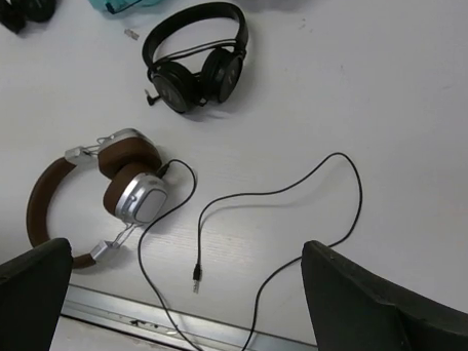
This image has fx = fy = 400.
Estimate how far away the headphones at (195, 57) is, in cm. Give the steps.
Physical size ≈ 13.8 cm
Endpoints: (145, 64), (245, 52)
Size in pixels = √((245 − 145)² + (64 − 52)²) = 101 px
Distance = focal length × physical size / size in pixels = 400 × 13.8 / 101 = 54.7 cm
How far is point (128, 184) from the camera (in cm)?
47.2
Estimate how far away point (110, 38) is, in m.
0.63
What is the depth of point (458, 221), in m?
0.43
